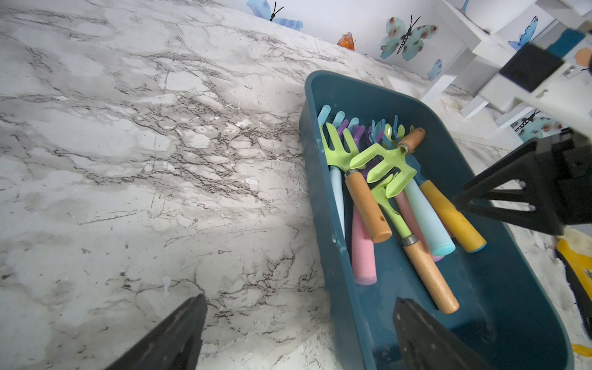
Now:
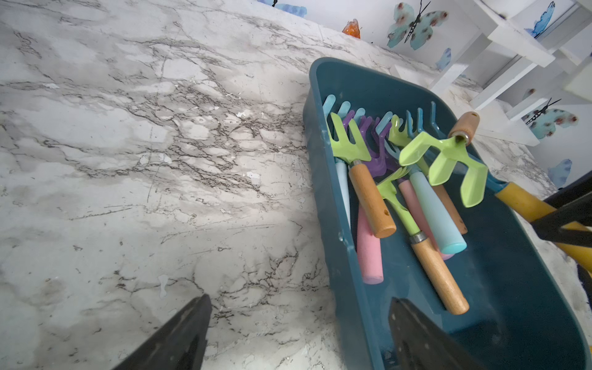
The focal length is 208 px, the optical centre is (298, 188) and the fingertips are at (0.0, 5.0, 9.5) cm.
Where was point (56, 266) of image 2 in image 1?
[65, 268]
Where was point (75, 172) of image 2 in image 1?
[83, 179]
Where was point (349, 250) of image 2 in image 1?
[341, 251]
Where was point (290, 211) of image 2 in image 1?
[287, 215]
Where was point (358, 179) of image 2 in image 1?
[355, 187]
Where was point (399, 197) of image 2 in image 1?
[392, 202]
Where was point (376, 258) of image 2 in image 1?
[370, 260]
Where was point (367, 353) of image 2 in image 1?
[360, 351]
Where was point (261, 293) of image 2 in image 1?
[260, 294]
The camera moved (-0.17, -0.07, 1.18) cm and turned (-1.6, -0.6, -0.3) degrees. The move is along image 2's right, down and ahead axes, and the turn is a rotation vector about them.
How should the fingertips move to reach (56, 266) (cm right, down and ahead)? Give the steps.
Match in image 1: (65, 268)
Lens distortion: small
With the camera's turn undone = (65, 268) rotated by (1.6, 0.6, 0.3) degrees = (72, 259)
Shift in x = 72 − 56 = 16 px
Pixels from centre = 72 − 298 = -226 px
Depth = (focal length × move right − pixels from centre × move ahead) / shift = (208 × (-0.17) − (-226) × 1.18) / 16 = (-35.36 − (-266.68)) / 16 = 231.32 / 16 = 14.5 cm
Right of the camera ≈ -17.0 cm
Down from the camera ≈ 5.1 cm
From the fingertips = (right, down, depth) − fingertips = (-17.0, 5.1, 14.5) − (0.0, 5.0, 9.5) = (-17.0, 0.1, 5.0) cm
Between the fingers? no
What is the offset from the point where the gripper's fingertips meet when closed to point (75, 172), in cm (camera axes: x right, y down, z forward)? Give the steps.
Match in image 1: (83, 179)
Lens distortion: small
With the camera's turn undone = (83, 179) rotated by (1.6, 0.6, 0.3) degrees = (87, 172)
Shift in x = 87 − 75 = 12 px
Pixels from centre = 87 − 298 = -211 px
Depth = (focal length × move right − pixels from centre × move ahead) / shift = (208 × (-0.17) − (-211) × 1.18) / 12 = (-35.36 − (-248.98)) / 12 = 213.62 / 12 = 17.8 cm
Right of the camera ≈ -19.3 cm
Down from the camera ≈ -1.3 cm
From the fingertips = (right, down, depth) − fingertips = (-19.3, -1.3, 17.8) − (0.0, 5.0, 9.5) = (-19.3, -6.3, 8.3) cm
Between the fingers? no
